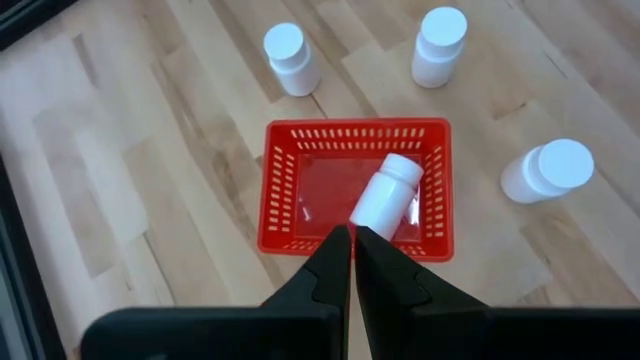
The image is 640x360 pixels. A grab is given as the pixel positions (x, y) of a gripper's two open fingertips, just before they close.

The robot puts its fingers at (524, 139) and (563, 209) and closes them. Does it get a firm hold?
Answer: Yes

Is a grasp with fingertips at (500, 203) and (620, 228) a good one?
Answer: No

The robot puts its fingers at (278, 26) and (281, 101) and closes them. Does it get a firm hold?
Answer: Yes

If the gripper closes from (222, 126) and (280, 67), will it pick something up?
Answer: No

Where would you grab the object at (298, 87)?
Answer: [[264, 75], [321, 46]]

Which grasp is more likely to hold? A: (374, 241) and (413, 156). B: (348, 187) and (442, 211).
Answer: A

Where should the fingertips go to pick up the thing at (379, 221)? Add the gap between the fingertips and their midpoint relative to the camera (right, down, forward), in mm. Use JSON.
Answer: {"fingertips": [[361, 237], [413, 159]], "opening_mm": 87, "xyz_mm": [60, 14, 299]}

